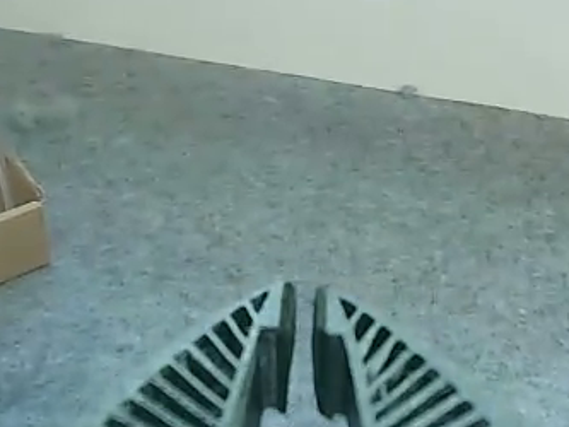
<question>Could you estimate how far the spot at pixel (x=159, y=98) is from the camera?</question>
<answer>~529 mm</answer>
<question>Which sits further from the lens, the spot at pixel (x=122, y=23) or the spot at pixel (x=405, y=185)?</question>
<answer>the spot at pixel (x=122, y=23)</answer>
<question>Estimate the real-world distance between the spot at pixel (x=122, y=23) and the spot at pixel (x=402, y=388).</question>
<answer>~507 mm</answer>
